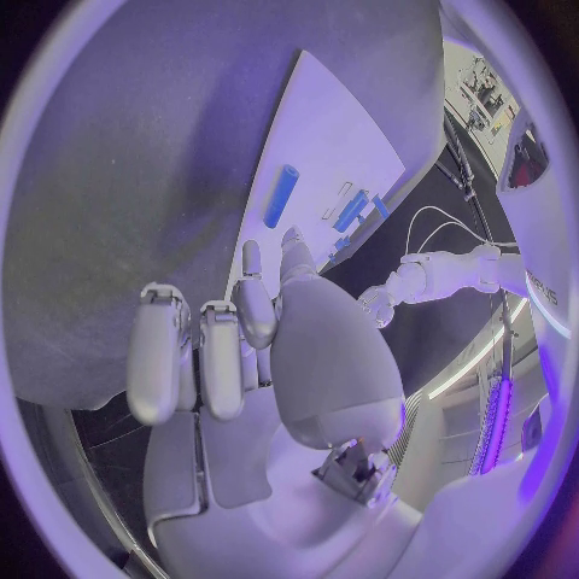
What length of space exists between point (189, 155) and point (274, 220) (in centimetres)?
8.6

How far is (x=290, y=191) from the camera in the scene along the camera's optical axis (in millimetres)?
124

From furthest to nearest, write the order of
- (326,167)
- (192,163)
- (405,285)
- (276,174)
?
(405,285) → (326,167) → (276,174) → (192,163)

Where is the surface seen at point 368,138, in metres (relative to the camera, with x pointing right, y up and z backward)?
(0.098, 0.139, -0.141)

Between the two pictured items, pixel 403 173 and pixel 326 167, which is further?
pixel 403 173

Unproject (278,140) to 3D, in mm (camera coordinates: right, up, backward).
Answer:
(-4, 83, -96)

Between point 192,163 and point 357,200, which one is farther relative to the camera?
point 357,200

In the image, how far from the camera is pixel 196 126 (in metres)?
0.061

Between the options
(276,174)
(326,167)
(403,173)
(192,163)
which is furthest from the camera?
(403,173)

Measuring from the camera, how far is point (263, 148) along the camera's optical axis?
10.1cm

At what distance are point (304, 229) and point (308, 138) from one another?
125mm

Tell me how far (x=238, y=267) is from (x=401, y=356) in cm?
126.4

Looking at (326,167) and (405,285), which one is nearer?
(326,167)

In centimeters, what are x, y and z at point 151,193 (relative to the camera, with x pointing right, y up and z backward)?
(-7.8, 4.5, -7.0)

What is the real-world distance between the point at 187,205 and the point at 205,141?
0.039 m

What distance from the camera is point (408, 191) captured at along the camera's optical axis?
1.687 feet

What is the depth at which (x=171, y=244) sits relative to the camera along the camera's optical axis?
11.0cm

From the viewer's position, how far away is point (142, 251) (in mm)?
93

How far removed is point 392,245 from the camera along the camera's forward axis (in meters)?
0.700

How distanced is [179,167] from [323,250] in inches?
13.36

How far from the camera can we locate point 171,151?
63mm

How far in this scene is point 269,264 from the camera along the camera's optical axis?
0.257 m

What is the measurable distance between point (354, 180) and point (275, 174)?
0.139 meters
